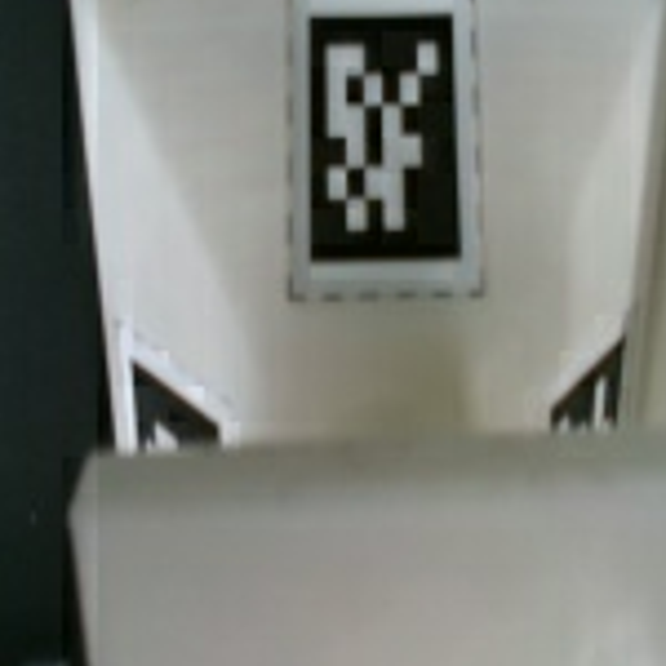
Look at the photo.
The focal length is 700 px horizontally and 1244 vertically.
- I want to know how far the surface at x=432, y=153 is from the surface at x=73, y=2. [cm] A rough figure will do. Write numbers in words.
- five centimetres
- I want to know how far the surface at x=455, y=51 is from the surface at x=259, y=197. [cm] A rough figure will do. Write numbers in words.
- three centimetres
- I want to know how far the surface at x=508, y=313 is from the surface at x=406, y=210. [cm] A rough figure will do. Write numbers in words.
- two centimetres
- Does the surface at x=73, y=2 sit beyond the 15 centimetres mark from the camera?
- no
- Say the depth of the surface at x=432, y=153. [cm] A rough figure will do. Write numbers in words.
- ten centimetres
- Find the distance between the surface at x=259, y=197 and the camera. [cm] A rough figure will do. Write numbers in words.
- ten centimetres
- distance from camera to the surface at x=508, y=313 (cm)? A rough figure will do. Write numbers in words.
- eleven centimetres
